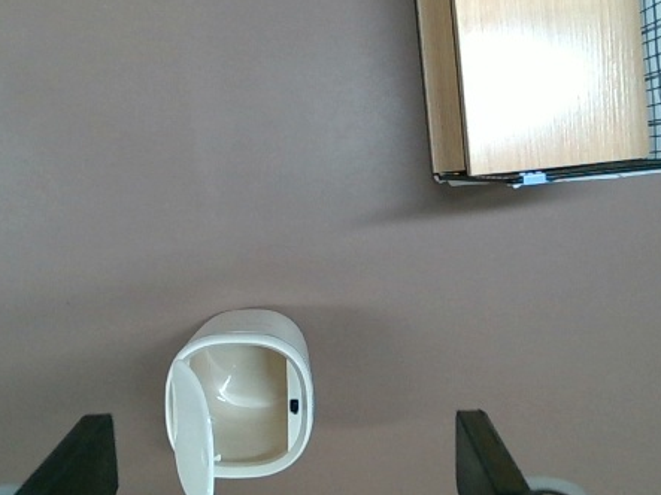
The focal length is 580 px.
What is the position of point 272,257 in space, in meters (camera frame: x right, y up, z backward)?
(-0.065, -0.010, -0.650)

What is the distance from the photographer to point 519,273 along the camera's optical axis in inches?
26.02

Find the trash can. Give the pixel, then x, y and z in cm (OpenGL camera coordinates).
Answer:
(248, 410), at (-8.9, -17.6, -63.3)

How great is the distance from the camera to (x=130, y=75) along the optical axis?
621mm

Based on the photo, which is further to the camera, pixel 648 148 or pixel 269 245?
pixel 269 245

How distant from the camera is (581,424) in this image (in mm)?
684

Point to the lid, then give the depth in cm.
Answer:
(188,442), 52.3 cm

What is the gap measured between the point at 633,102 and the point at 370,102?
0.859 ft

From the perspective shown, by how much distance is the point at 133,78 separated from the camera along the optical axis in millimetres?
621

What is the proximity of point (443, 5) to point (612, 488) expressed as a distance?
593 millimetres

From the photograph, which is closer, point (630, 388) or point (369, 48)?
point (369, 48)

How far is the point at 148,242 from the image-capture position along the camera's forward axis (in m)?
0.643

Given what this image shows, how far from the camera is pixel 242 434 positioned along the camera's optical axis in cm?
59.8

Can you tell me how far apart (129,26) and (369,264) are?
375 mm

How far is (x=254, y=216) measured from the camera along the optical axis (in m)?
0.644

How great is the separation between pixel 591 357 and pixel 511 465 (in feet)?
2.053

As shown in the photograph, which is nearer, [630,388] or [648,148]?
[648,148]

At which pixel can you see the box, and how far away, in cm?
(543, 17), 49.0 cm

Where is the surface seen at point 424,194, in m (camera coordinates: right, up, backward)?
(0.106, 0.060, -0.647)

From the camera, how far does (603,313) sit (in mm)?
669
